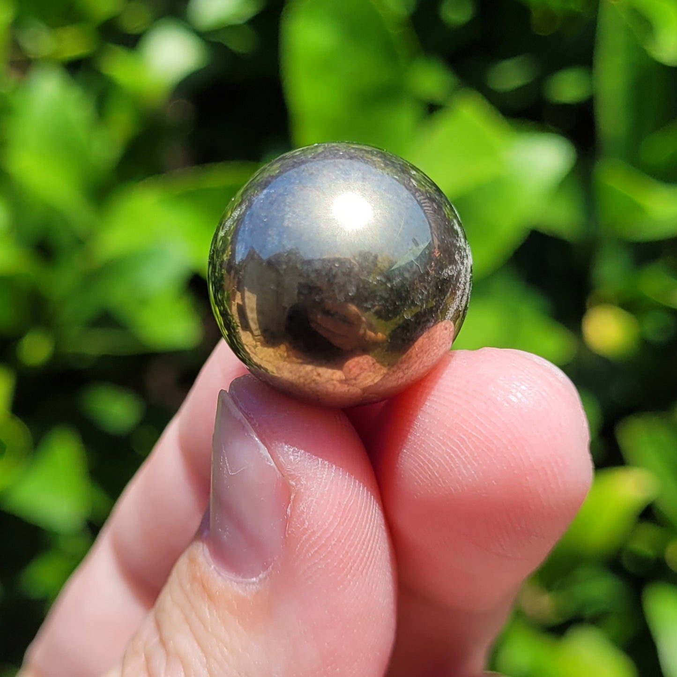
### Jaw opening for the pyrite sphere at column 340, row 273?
Approximately 2.1cm.

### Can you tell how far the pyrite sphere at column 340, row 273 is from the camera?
Approximately 8.7cm.

